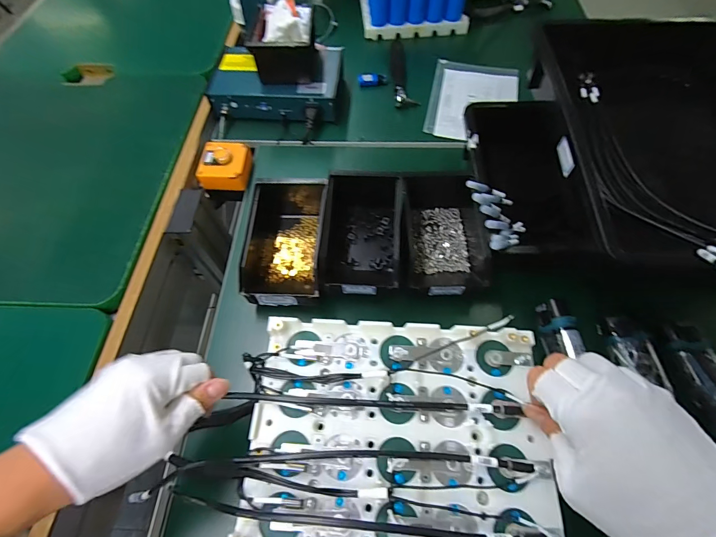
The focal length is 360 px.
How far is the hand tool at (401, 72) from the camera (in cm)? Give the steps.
Edges: (392, 41), (409, 107)
Real size parallel to the image plane ≈ 14.1 cm
Size in pixels = √((409 − 392)² + (107 − 41)²) = 68 px
Depth = focal length × real size / size in pixels = 360 × 14.1 / 68 = 74.6 cm
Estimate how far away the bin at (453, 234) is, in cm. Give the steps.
Edges: (447, 174), (447, 295)
Real size parallel to the image plane ≈ 17.3 cm
Size in pixels = 295 − 174 = 121 px
Depth = focal length × real size / size in pixels = 360 × 17.3 / 121 = 51.5 cm
